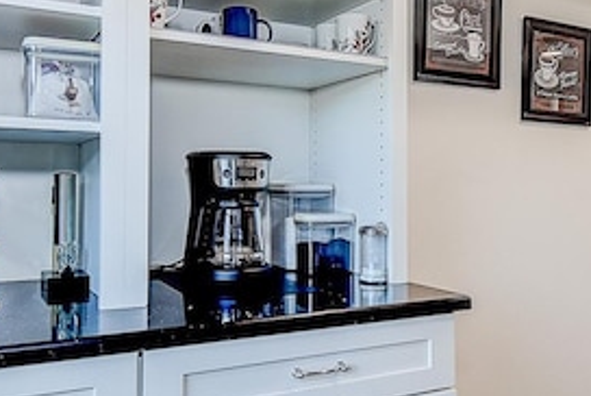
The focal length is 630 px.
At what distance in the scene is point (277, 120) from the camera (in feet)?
6.26

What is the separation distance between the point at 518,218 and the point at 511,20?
737 mm

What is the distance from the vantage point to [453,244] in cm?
222

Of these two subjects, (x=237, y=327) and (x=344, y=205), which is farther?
(x=344, y=205)

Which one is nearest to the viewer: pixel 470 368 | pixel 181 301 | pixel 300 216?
pixel 181 301

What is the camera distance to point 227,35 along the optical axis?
5.00 feet

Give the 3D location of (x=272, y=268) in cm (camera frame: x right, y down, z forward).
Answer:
(-6, 17, 158)

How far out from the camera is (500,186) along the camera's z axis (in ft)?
7.65

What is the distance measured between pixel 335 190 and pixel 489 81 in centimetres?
85

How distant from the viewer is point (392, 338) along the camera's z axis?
133 cm

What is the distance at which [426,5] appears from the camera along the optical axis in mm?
2100

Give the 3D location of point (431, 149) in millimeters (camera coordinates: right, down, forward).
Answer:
(465, -171, 2162)

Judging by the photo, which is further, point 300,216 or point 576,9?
point 576,9

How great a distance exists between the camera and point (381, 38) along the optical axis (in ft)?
5.16

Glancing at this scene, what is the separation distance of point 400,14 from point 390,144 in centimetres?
33

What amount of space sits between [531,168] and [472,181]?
301 mm

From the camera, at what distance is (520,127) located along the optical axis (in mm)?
2367

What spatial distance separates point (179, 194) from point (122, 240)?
20.1 inches

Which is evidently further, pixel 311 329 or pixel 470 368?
pixel 470 368

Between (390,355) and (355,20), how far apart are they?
0.82m

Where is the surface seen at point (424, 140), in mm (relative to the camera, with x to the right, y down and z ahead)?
(439, -200, 2145)

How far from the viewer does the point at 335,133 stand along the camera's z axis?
5.93 feet

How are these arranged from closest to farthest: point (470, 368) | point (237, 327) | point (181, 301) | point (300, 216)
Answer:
point (237, 327) → point (181, 301) → point (300, 216) → point (470, 368)
